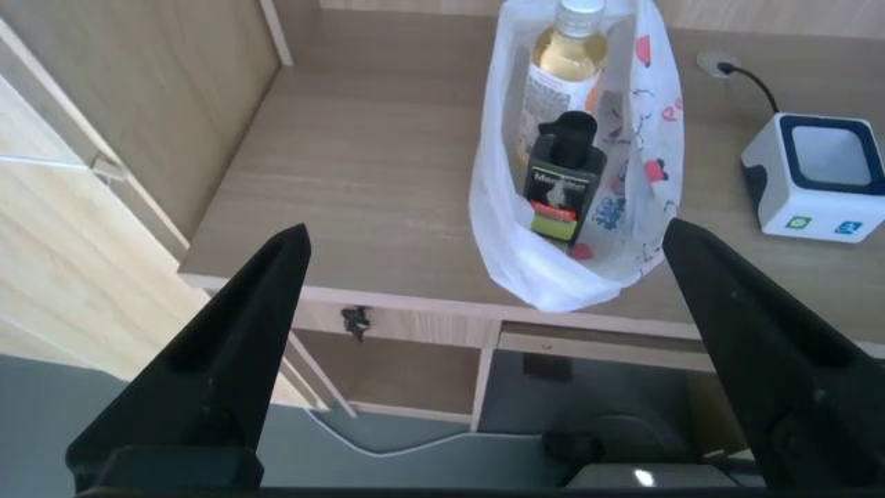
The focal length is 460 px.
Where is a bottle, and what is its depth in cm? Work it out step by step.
Position in the image: (570, 54)
Endpoints: (528, 74), (597, 91)
Size in pixels = √((597 - 528)² + (91 - 74)²) = 71 px
Physical size ≈ 6.6 cm
Depth = focal length × physical size / size in pixels = 460 × 6.6 / 71 = 42.8 cm
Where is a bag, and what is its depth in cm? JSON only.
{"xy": [560, 281], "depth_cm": 36.0}
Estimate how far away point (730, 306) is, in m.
0.100
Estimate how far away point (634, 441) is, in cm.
104.5
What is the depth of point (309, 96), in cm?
59.9
